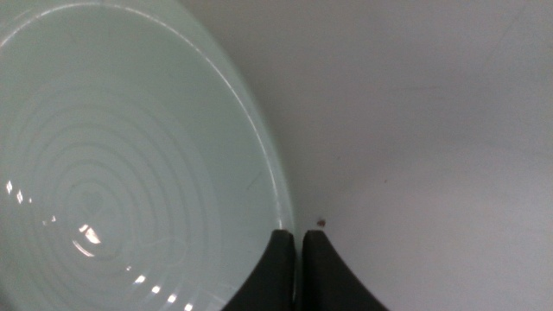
need distance the surface at [500, 288] to the surface at [296, 276]
I need it in inches. around 2.7 in
What's the spatial distance between the surface at [480, 36] and the surface at [29, 140], in inches? around 7.4 in
Give me the depth of the surface at [275, 150]. I need it in inches. around 6.2 in
Please report the distance between the lens and the surface at [94, 38]. I need it in inches. around 6.5 in
Find the depth of the surface at [32, 108]. I need it in inches. around 7.0 in
How far into the scene is the surface at [480, 36], counting from the camera, in inches? around 4.8 in
Along the viewing direction, how far away is the surface at [500, 288], in inches? around 5.1 in
